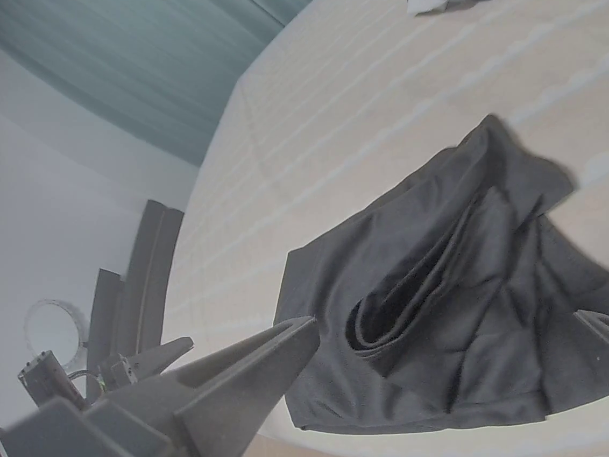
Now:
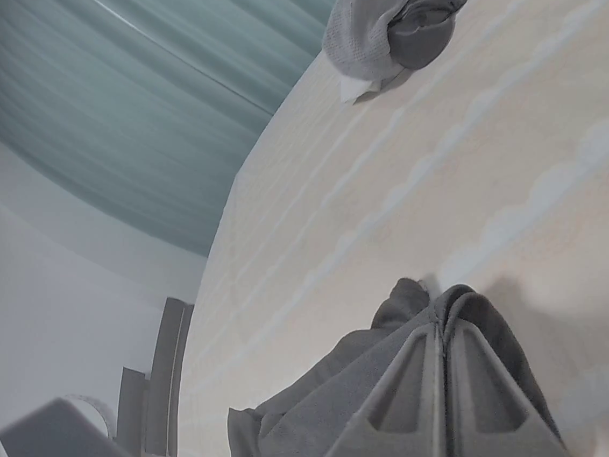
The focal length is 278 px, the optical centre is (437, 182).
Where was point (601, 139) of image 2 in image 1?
[608, 59]
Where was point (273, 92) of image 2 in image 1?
[287, 3]
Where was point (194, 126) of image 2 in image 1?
[200, 27]
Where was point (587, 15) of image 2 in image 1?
out of view
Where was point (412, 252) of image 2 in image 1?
[487, 107]
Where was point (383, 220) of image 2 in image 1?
[460, 91]
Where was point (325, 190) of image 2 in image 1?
[393, 75]
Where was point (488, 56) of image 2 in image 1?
[544, 3]
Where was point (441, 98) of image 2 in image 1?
[507, 23]
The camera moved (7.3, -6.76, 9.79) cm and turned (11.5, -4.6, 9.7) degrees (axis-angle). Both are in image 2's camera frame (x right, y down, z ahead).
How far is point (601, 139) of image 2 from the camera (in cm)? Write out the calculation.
In image 1: (608, 59)
Lens distortion: too large to triangulate
Depth by eye: about 11.0 cm
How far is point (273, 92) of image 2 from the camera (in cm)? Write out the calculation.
In image 1: (287, 3)
Lens distortion: too large to triangulate
Depth by eye: about 137.7 cm
